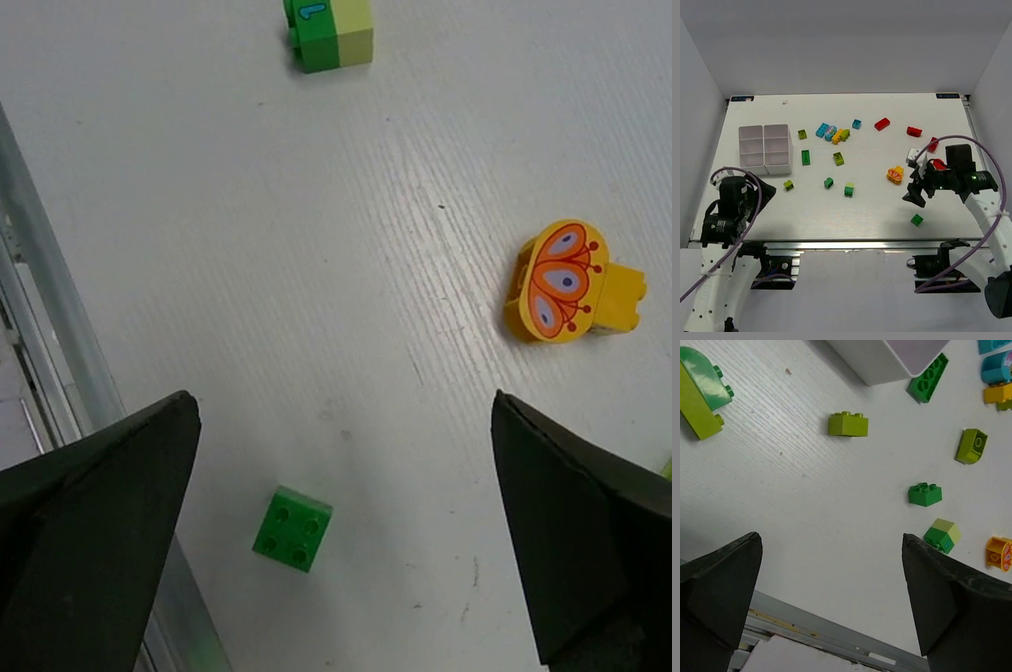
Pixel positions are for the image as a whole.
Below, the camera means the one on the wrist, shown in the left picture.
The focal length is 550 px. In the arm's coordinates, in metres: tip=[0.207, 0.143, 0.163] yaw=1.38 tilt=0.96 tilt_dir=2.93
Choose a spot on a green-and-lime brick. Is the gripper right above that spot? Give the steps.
Green-and-lime brick: at (328, 29)
Going straight down, the gripper lands at: (347, 395)
Error right in the picture ≈ -0.012 m
Error up in the picture ≈ 0.186 m
Picture right, in the arm's axes = (cos(yaw), sin(yaw)) = (cos(1.38), sin(1.38)) = (0.190, 0.982)
Picture up, in the arm's axes = (-sin(yaw), cos(yaw)) = (-0.982, 0.190)
Move = error right × picture right + error up × picture up = -0.012 × (0.190, 0.982) + 0.186 × (-0.982, 0.190) = (-0.185, 0.024) m
Goal = tip + move = (0.207, 0.143) + (-0.185, 0.024) = (0.022, 0.167) m
Distance to move = √((-0.185)² + 0.024²) = 0.187 m
Lined up (within 0.02 m)? 0.187 ≥ 0.02, so no
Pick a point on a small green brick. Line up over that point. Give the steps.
Small green brick: at (293, 527)
Going straight down, the gripper lands at: (347, 395)
Error right in the picture ≈ -0.026 m
Error up in the picture ≈ -0.066 m
Picture right, in the arm's axes = (cos(yaw), sin(yaw)) = (cos(1.38), sin(1.38)) = (0.190, 0.982)
Picture up, in the arm's axes = (-sin(yaw), cos(yaw)) = (-0.982, 0.190)
Move = error right × picture right + error up × picture up = -0.026 × (0.190, 0.982) + (-0.066) × (-0.982, 0.190) = (0.060, -0.038) m
Goal = tip + move = (0.207, 0.143) + (0.060, -0.038) = (0.267, 0.105) m
Distance to move = √(0.060² + (-0.038)²) = 0.071 m
Lined up before the move (within 0.02 m)? 0.071 ≥ 0.02, so no
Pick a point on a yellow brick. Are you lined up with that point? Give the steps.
Yellow brick: at (570, 283)
Going straight down, the gripper lands at: (347, 395)
Error right in the picture ≈ 0.110 m
Error up in the picture ≈ 0.057 m
Picture right, in the arm's axes = (cos(yaw), sin(yaw)) = (cos(1.38), sin(1.38)) = (0.190, 0.982)
Picture up, in the arm's axes = (-sin(yaw), cos(yaw)) = (-0.982, 0.190)
Move = error right × picture right + error up × picture up = 0.110 × (0.190, 0.982) + 0.057 × (-0.982, 0.190) = (-0.035, 0.119) m
Goal = tip + move = (0.207, 0.143) + (-0.035, 0.119) = (0.172, 0.262) m
Distance to move = √((-0.035)² + 0.119²) = 0.124 m
Lined up (within 0.02 m)? 0.124 ≥ 0.02, so no
